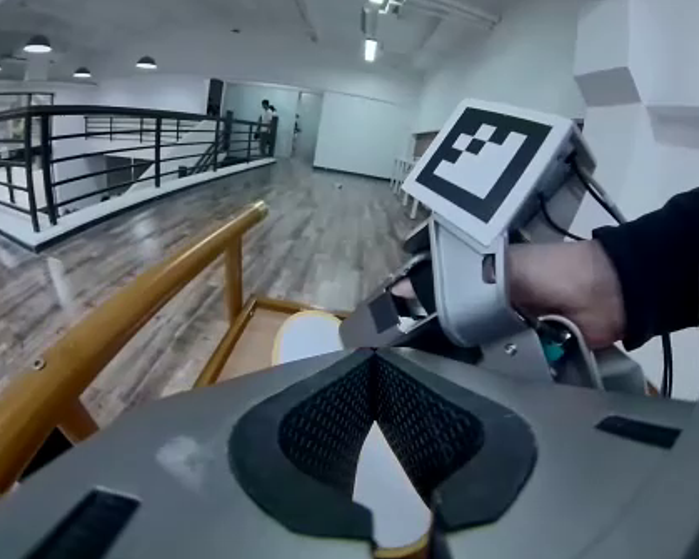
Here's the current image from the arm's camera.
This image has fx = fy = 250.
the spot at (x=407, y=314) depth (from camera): 5.6 in
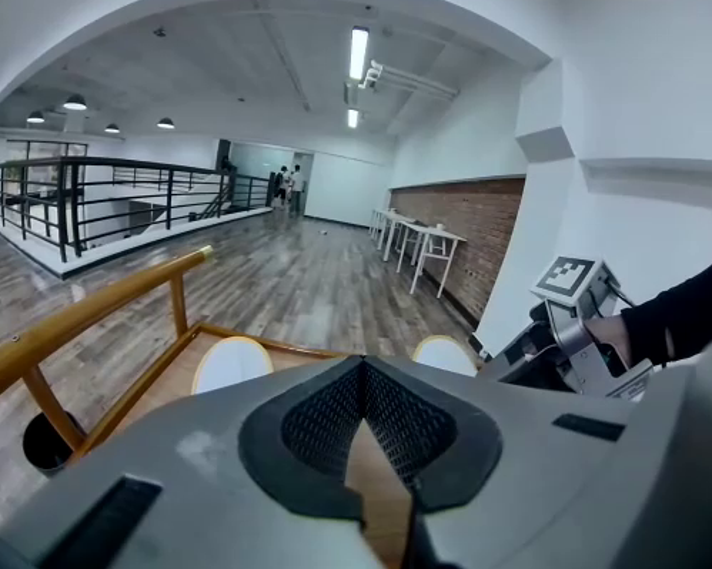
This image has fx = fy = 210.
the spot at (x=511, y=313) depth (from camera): 51.0 in
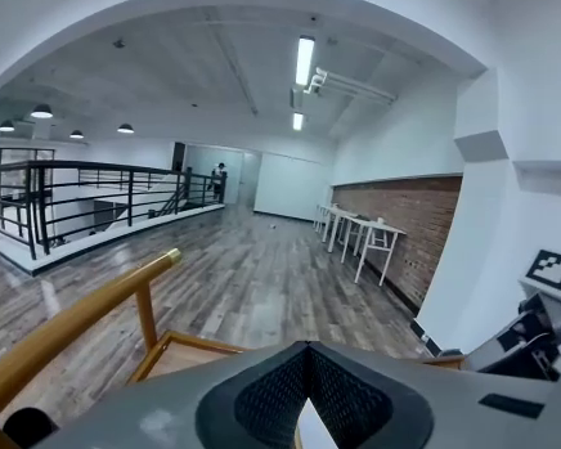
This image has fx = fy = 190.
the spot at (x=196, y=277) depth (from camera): 71.0 in
